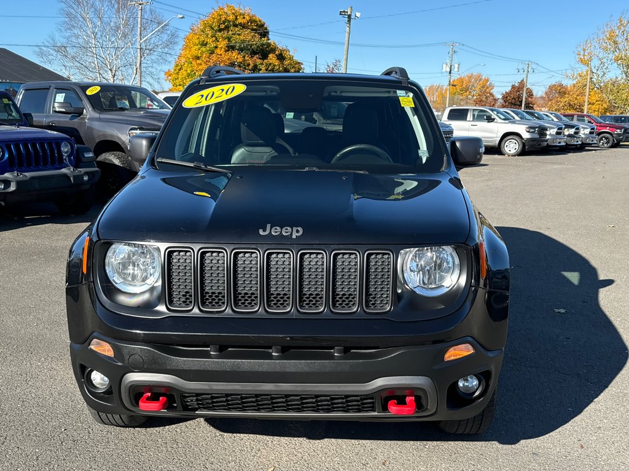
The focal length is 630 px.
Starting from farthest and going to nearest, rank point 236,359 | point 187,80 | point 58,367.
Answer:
point 187,80 > point 58,367 > point 236,359

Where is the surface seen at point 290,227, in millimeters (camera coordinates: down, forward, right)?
(-34, 2551, -98)

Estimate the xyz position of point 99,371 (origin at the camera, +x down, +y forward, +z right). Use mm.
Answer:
(557, 2564, -875)

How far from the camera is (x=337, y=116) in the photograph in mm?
3967

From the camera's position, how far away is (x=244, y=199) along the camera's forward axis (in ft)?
9.38

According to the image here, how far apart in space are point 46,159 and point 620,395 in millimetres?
6952

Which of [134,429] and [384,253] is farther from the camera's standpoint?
[134,429]

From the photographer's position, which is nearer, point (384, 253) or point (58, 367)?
point (384, 253)

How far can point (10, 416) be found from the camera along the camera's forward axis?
324cm

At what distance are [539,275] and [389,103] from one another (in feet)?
9.67

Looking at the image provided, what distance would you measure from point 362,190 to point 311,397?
3.45ft

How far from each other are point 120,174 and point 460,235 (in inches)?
300

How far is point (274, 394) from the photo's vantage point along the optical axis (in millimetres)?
2447

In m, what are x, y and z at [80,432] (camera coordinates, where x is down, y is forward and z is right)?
(0.97, 3.09, -1.15)

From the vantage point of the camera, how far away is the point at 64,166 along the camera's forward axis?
8039mm

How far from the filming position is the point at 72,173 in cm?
795

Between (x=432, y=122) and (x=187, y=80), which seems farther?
(x=187, y=80)

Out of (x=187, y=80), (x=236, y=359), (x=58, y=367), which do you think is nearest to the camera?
(x=236, y=359)

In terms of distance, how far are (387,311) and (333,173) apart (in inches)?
42.8

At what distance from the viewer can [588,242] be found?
784cm

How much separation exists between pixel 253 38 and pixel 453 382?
42.0 meters

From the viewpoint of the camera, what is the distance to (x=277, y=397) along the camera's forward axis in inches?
99.0

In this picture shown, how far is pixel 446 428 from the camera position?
9.91ft
